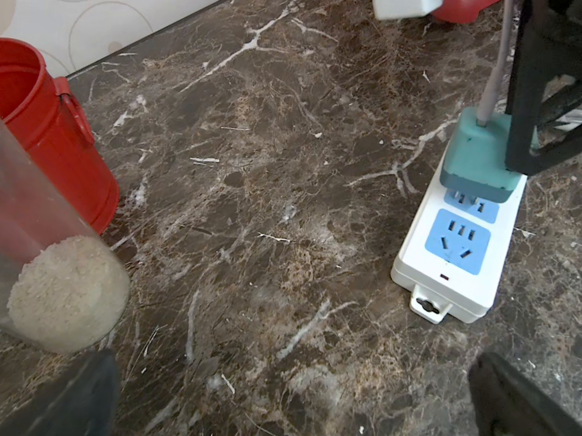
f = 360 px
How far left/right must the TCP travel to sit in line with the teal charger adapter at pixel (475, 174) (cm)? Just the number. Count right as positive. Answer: 10.9
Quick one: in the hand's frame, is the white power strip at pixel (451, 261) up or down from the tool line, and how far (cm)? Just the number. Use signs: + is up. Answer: -6.3
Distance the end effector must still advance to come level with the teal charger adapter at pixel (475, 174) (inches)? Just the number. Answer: 4.9
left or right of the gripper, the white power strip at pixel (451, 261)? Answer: right
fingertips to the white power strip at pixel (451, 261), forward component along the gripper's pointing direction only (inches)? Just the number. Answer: 4.4
